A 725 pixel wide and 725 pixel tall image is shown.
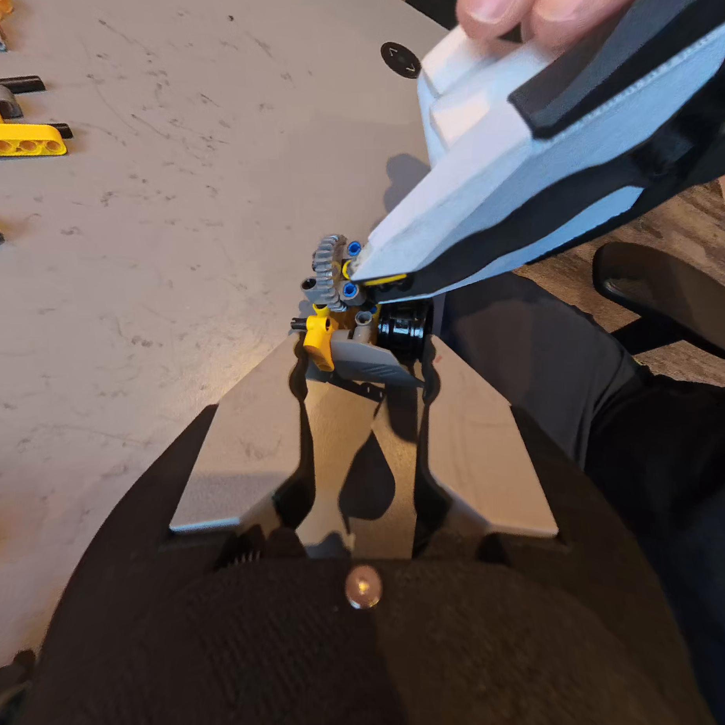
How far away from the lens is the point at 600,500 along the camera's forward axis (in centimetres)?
6.6

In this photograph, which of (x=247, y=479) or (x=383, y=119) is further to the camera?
(x=383, y=119)

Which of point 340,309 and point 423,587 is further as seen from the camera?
point 340,309

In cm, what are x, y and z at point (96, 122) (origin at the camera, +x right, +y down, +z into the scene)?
(-12.6, -11.4, 15.2)

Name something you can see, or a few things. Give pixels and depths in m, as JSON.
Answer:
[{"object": "grey gear", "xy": [328, 271], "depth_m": 0.114}, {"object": "black wheel", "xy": [403, 328], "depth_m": 0.133}, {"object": "yellow beam", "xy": [27, 141], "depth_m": 0.136}, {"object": "pale table", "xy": [153, 276], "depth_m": 0.141}]

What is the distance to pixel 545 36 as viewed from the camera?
0.079 meters

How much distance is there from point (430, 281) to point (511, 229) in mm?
34

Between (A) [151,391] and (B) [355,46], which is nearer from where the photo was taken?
(A) [151,391]

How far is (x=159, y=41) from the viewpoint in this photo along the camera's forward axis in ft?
0.581

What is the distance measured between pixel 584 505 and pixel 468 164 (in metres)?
0.085

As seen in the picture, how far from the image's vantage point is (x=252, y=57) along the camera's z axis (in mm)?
196

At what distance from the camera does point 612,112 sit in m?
0.071

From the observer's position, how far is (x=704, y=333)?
347 mm

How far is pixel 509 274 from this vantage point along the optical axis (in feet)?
1.185

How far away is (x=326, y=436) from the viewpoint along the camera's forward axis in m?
0.145

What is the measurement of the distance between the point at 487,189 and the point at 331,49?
228mm

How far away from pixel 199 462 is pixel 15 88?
195 millimetres

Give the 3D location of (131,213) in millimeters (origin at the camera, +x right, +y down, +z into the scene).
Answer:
(-105, -68, 145)
